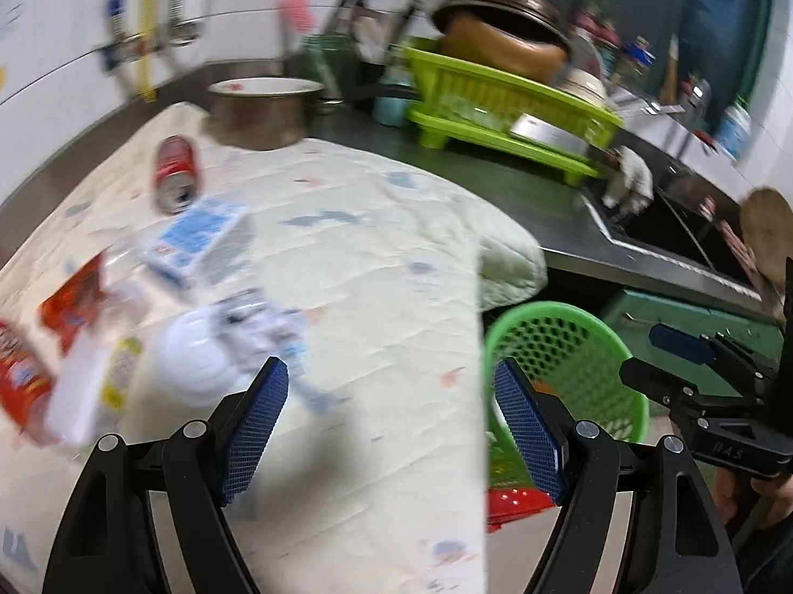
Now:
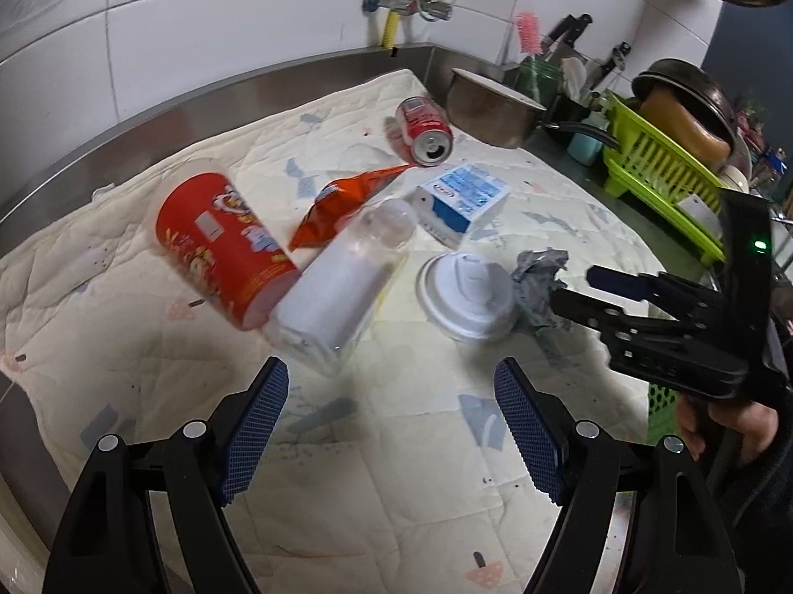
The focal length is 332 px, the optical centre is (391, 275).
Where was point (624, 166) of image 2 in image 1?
[434, 113]
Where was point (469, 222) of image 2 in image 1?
[187, 276]
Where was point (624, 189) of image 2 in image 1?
[444, 138]
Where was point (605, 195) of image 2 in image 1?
[423, 153]
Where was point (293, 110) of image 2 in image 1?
[56, 210]
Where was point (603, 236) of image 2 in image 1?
[400, 209]
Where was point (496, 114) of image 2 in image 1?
[261, 117]
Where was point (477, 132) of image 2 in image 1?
[251, 142]
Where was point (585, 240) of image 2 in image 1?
[373, 224]
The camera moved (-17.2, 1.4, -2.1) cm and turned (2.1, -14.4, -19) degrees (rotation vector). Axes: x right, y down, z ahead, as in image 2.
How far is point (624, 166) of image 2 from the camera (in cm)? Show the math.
In image 1: (434, 113)
Lens distortion: too large to triangulate
Depth by eye ≈ 50.5 cm
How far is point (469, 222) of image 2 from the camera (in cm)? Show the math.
In image 1: (187, 276)
Lens distortion: too large to triangulate
Depth by eye ≈ 29.3 cm
